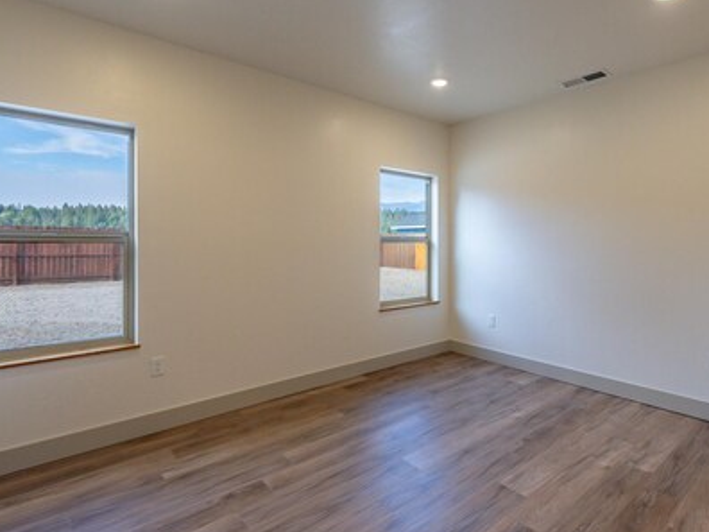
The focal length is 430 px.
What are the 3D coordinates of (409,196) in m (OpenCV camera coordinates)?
(0.63, -0.78, 4.67)

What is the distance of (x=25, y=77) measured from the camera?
102 inches

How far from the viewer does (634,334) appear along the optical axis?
328 cm

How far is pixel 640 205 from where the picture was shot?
125 inches

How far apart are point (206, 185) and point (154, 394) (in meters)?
1.48

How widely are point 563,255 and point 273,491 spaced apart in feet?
9.75

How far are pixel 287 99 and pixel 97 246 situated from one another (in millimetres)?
1769

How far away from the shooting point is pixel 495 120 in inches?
169

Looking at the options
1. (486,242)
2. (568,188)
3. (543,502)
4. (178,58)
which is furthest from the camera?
(486,242)

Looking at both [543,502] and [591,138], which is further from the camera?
[591,138]

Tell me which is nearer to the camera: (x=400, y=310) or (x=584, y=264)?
(x=584, y=264)

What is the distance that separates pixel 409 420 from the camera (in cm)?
314

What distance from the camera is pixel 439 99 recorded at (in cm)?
397

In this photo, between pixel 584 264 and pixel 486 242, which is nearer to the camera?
pixel 584 264

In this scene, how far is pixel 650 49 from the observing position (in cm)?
273

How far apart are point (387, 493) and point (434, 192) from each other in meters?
3.30

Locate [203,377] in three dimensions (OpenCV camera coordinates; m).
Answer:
(-1.05, 0.78, 3.30)

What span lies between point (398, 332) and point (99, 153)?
2955 millimetres

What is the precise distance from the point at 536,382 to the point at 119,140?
12.4 feet

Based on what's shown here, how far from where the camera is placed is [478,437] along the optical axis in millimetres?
2816

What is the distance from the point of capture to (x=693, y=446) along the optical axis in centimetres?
255

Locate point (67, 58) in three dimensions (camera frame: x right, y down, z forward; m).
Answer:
(-1.66, -1.24, 2.70)

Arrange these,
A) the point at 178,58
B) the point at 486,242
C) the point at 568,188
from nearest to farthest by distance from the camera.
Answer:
the point at 178,58 < the point at 568,188 < the point at 486,242
